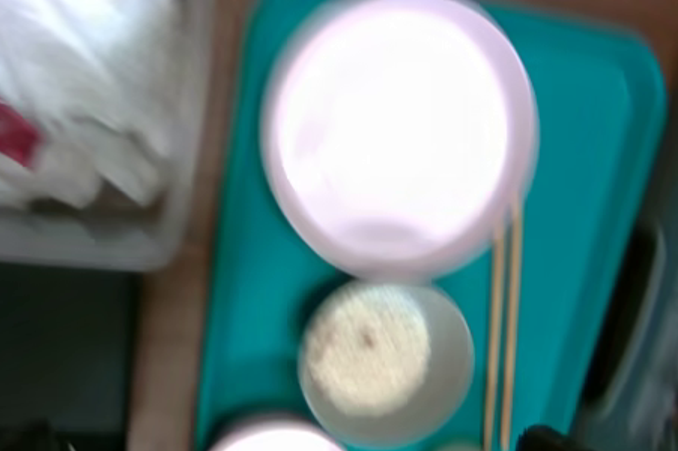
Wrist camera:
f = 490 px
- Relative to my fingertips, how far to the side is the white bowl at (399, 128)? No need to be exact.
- Estimate: 8 cm right.
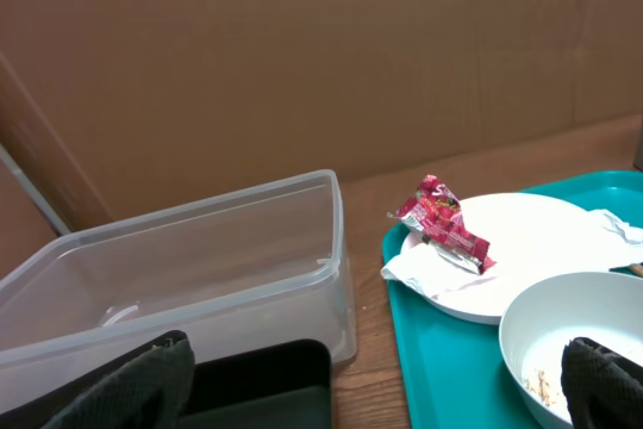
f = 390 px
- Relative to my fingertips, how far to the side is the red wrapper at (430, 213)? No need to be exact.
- Estimate: 5 cm right.
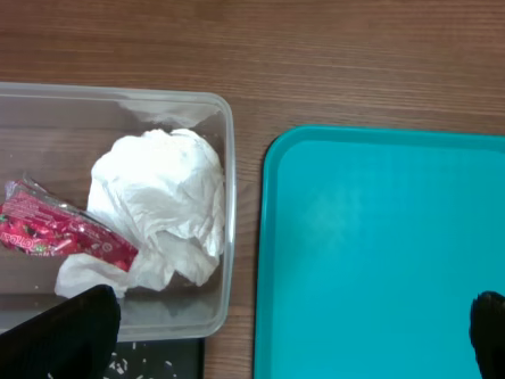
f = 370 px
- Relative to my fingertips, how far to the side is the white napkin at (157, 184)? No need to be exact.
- Estimate: 13 cm left.
